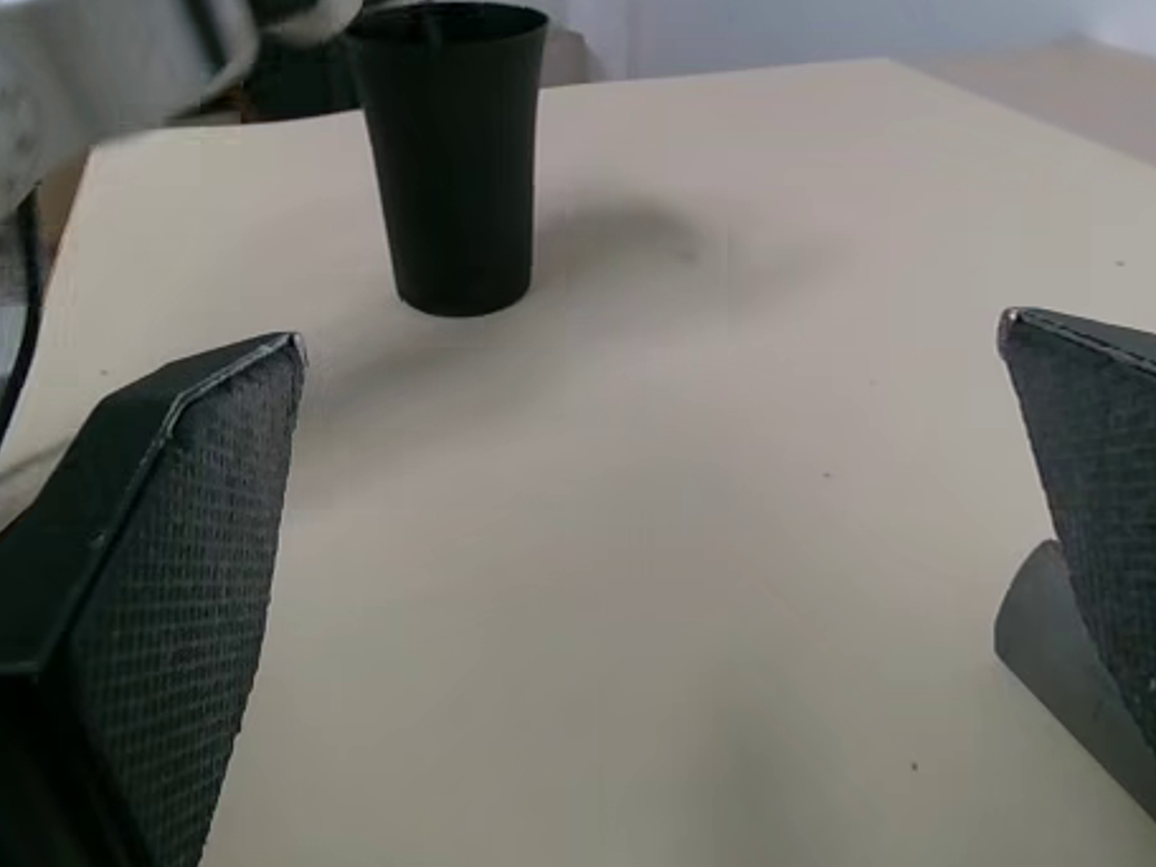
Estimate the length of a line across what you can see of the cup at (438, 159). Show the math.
Real size ≈ 5.8 cm
Opposite edges: (373, 159), (533, 159)
Size in pixels = 533 - 373 = 160 px
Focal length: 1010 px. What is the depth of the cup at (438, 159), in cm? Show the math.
Depth = focal length * real size / size in pixels = 1010 * 5.8 / 160 = 36.6 cm
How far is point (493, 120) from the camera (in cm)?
34.7
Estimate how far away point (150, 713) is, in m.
0.065
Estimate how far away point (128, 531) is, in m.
0.063
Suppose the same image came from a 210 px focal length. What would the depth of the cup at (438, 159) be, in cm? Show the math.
Depth = focal length * real size / size in pixels = 210 * 5.8 / 160 = 7.6 cm
